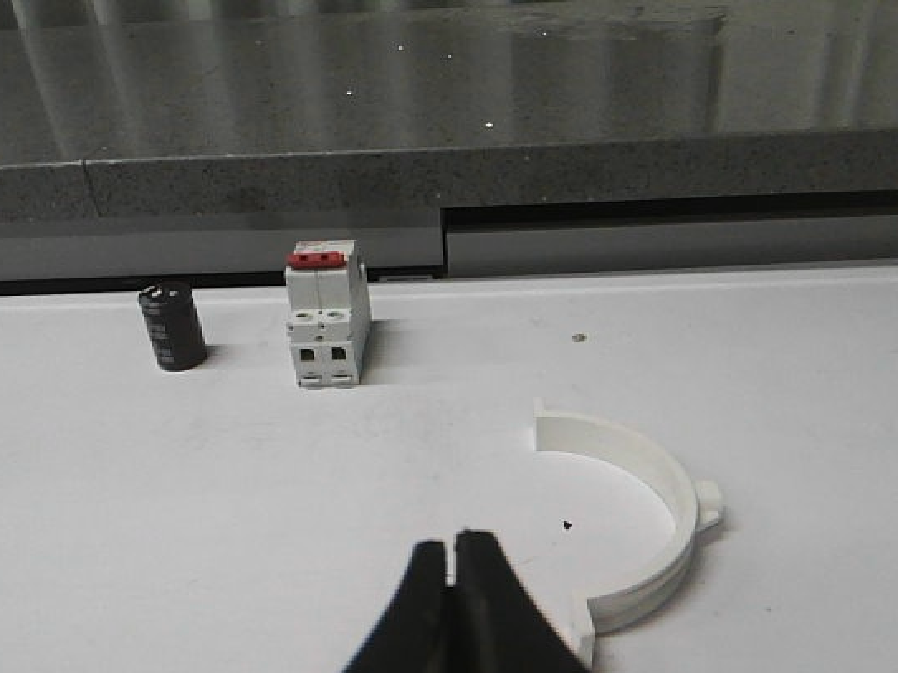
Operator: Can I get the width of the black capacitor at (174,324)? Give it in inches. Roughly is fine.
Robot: 1 in
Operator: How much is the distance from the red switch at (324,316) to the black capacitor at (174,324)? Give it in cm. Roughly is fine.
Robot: 9 cm
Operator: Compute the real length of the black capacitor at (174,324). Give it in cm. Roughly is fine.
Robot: 5 cm
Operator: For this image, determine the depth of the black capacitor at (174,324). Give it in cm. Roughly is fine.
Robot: 47 cm
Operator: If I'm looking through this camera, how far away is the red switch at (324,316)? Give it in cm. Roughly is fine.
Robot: 45 cm
